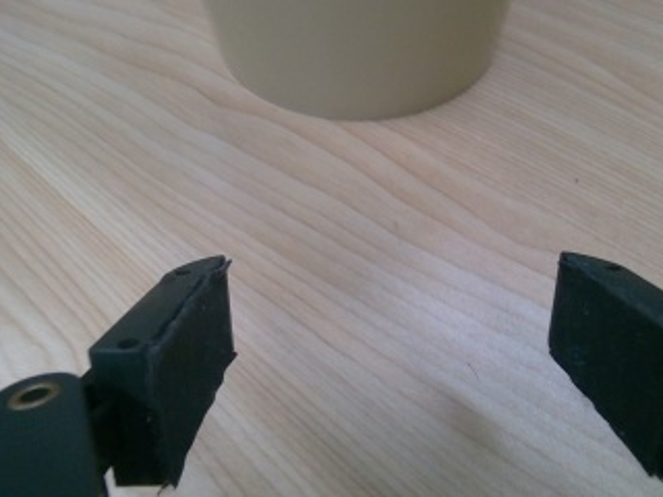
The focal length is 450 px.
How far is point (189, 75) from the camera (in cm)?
19.9
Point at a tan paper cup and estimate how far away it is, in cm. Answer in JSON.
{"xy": [347, 59], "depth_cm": 15.9}
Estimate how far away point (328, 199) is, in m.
0.163
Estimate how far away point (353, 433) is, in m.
0.121
